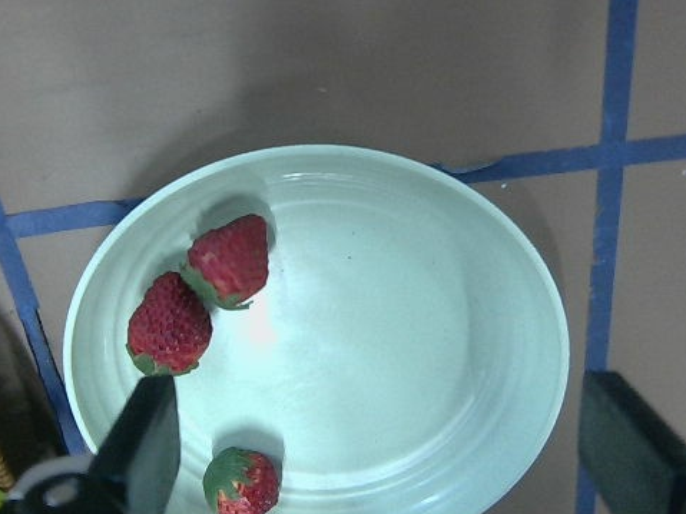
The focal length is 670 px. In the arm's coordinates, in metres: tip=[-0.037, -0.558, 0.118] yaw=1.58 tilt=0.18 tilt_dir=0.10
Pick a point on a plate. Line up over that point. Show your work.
Plate: at (395, 364)
Where the gripper would land: (360, 225)
Gap right in the image ≈ 0.015 m
Gap up in the image ≈ -0.066 m
Image right, in the arm's axes = (cos(yaw), sin(yaw)) = (cos(1.58), sin(1.58)) = (-0.009, 1.000)
Image up, in the arm's axes = (-sin(yaw), cos(yaw)) = (-1.000, -0.009)
Move = gap right * image right + gap up * image up = 0.015 * (-0.009, 1.000) + (-0.066) * (-1.000, -0.009) = (0.066, 0.016) m
New position = tip + move = (-0.037, -0.558) + (0.066, 0.016) = (0.029, -0.542) m
Length of the move = sqrt(0.066^2 + 0.016^2) = 0.068 m
Lined up before the move (within 0.02 m)? 0.068 >= 0.02, so no
